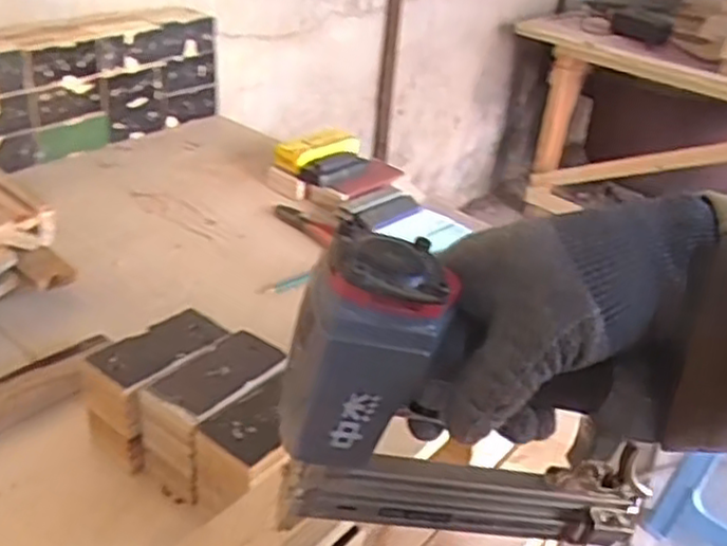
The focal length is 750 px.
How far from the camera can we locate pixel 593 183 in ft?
6.660

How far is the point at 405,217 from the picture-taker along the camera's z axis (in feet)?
3.398

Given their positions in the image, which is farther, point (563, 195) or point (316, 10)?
point (563, 195)

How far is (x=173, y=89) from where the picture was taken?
3.980ft

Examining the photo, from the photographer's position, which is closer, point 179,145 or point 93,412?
point 93,412

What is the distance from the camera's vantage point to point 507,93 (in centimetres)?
200.5

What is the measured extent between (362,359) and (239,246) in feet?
2.219

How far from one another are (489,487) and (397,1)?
4.485 feet

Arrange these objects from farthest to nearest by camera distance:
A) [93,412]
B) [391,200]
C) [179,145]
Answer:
1. [179,145]
2. [391,200]
3. [93,412]

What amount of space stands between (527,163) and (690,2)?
611 mm

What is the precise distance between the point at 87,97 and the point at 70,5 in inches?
5.61

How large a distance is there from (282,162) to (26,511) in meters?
0.611

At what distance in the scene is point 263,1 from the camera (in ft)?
4.567

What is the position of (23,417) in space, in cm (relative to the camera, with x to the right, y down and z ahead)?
(-29.8, 12.6, 66.1)

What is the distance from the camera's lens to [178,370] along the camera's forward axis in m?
0.622

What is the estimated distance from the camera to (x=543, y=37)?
1.845 meters

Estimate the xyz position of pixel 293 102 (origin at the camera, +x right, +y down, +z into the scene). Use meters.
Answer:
(-0.148, -0.359, 1.586)

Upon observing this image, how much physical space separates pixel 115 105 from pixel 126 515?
751 millimetres

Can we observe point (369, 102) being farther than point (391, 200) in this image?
Yes

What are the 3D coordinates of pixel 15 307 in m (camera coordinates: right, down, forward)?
(-0.370, 0.036, 0.801)

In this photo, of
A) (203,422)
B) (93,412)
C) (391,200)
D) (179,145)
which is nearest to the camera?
(203,422)

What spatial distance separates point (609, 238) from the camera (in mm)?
335

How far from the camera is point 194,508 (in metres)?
0.603
